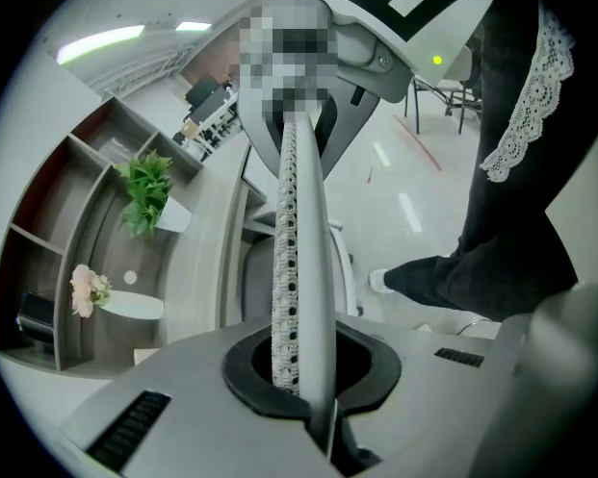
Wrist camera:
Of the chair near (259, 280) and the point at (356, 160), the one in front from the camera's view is the chair near (259, 280).
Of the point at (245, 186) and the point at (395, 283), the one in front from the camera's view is the point at (245, 186).
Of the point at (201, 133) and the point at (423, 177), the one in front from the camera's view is the point at (423, 177).
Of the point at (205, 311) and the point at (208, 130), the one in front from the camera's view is the point at (205, 311).
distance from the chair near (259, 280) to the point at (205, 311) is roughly 453 millimetres
